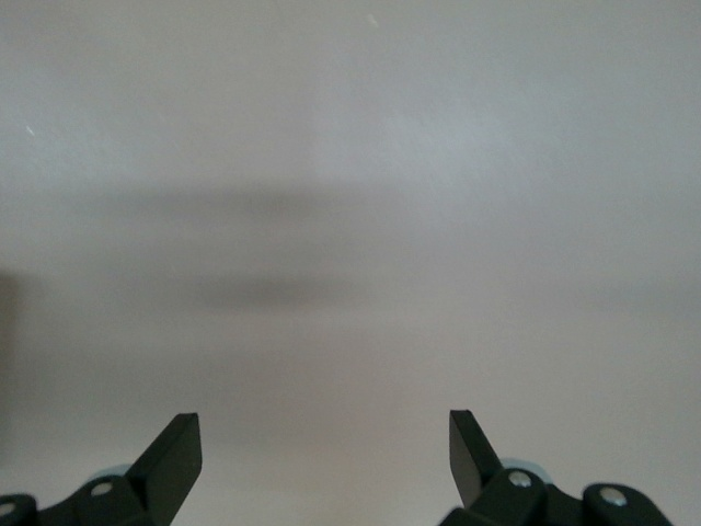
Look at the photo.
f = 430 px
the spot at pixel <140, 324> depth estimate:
0.479 metres
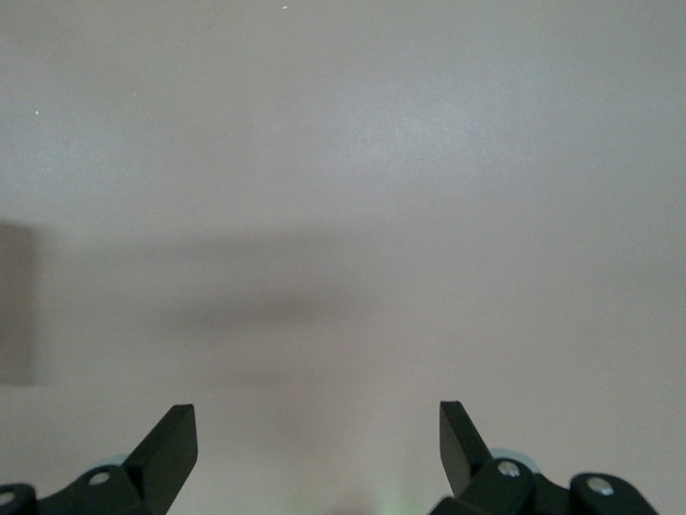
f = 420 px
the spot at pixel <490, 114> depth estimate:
0.548 metres
